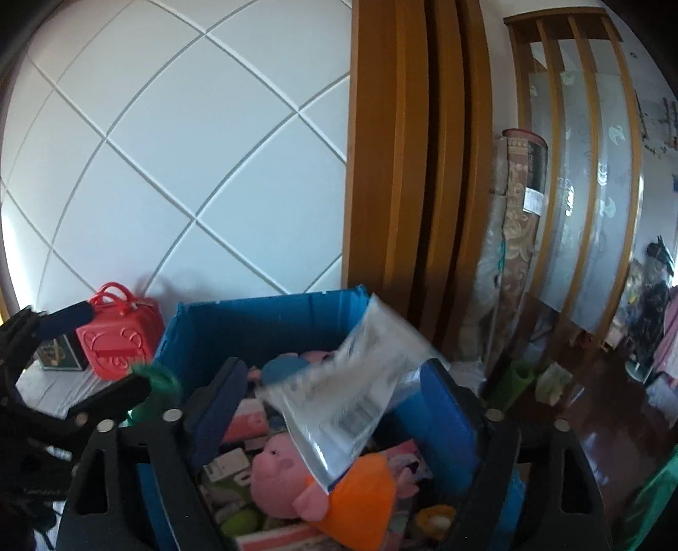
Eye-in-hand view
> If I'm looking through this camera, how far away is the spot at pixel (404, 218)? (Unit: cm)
About 67.9 cm.
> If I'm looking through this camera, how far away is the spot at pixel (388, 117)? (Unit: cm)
About 57.8 cm.
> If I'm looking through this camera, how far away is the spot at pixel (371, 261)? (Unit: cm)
About 74.8 cm.
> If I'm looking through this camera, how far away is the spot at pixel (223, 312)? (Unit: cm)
About 51.0 cm.
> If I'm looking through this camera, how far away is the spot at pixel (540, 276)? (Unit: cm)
About 95.4 cm.
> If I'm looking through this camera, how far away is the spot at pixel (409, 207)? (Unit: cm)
About 66.9 cm.
